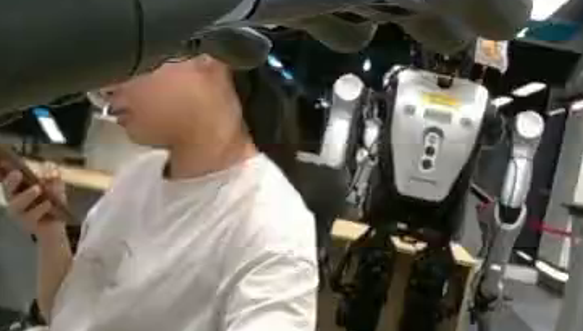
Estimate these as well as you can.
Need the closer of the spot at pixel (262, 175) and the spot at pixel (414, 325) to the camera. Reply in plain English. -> Of the spot at pixel (262, 175) and the spot at pixel (414, 325), the shallower in depth is the spot at pixel (262, 175).
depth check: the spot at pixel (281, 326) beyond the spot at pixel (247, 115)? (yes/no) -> No
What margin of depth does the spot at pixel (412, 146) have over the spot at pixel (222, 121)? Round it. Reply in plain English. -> The camera's distance to the spot at pixel (412, 146) is greater than its distance to the spot at pixel (222, 121) by 111 centimeters.
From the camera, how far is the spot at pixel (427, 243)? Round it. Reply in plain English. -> Measured from the camera, the spot at pixel (427, 243) is 207 centimeters away.
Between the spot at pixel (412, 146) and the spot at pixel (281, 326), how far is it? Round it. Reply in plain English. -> The actual distance between the spot at pixel (281, 326) and the spot at pixel (412, 146) is close to 136 centimeters.
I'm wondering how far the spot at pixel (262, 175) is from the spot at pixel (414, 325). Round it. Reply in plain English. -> The distance from the spot at pixel (414, 325) to the spot at pixel (262, 175) is 140 centimeters.
